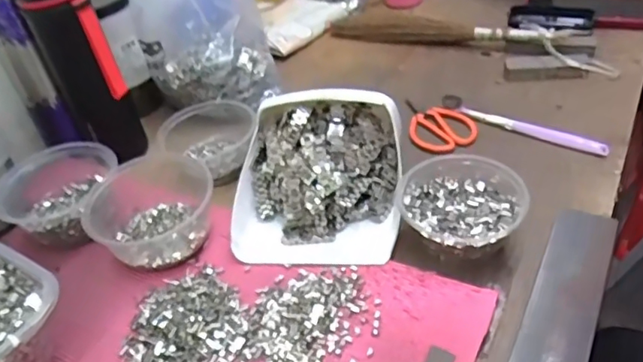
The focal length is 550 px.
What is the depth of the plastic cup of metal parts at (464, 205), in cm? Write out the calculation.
Edges: (397, 205), (529, 205)
Real size across the line of sight ≈ 11.3 cm
Size in pixels = 529 − 397 = 132 px
Distance from the camera = focal length × real size ÷ size in pixels = 550 × 11.3 ÷ 132 = 47.1 cm
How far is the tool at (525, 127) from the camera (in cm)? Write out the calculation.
Edges: (442, 100), (609, 153)
Real size across the line of sight ≈ 18.8 cm
Size in pixels = √((609 − 442)² + (153 − 100)²) = 175 px
Distance from the camera = focal length × real size ÷ size in pixels = 550 × 18.8 ÷ 175 = 59.1 cm
